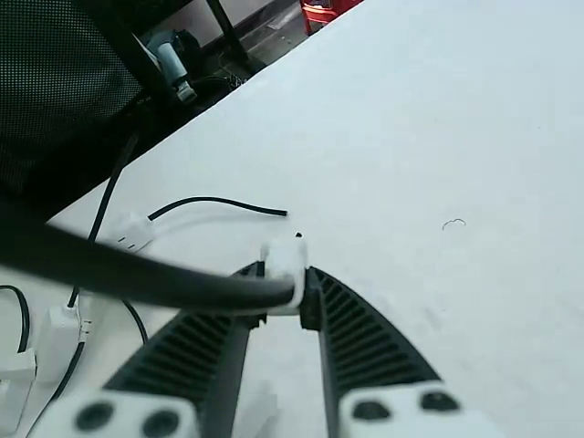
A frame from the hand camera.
Camera distance of point <305, 45>, in inches? Answer: 17.3
Is point <191, 104> in front of point <307, 309>, as seen from the camera? (Y/N) Answer: N
Is it the case that point <547, 271> lies farther from the camera than point <75, 206>? (Y/N) Answer: N
Estimate the camera's range to point <225, 174>. Measure in inches. Answer: 14.7
